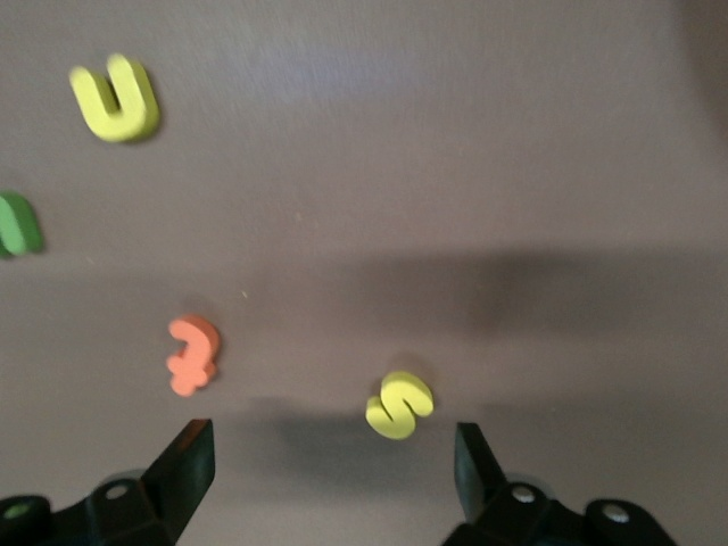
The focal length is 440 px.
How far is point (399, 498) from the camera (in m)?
0.183
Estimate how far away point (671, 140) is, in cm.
14.0
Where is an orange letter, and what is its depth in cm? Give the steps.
Location: (192, 355)
Edges: (191, 394), (196, 315)
Size in the image = √((196 − 191)² + (394 − 315)²) = 79 px
Physical size ≈ 3.2 cm
Depth = focal length × physical size ÷ size in the image = 440 × 3.2 ÷ 79 = 17.8 cm
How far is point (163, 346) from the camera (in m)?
0.178
